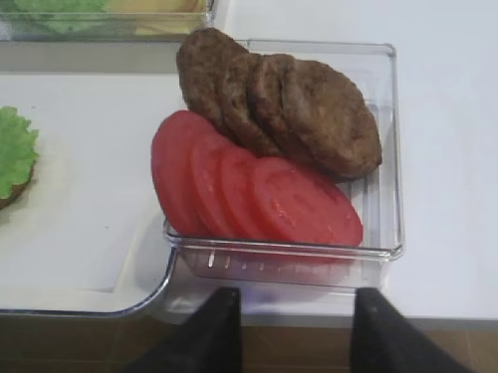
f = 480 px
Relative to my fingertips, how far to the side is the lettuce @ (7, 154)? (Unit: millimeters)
Left by 201 mm
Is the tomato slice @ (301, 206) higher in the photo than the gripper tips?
Yes
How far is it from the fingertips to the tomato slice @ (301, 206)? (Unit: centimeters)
About 18.0 cm
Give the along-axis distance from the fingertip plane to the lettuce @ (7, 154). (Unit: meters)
About 0.233 m
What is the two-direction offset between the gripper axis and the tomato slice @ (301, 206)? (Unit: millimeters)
Right by 3 mm; down by 32 mm
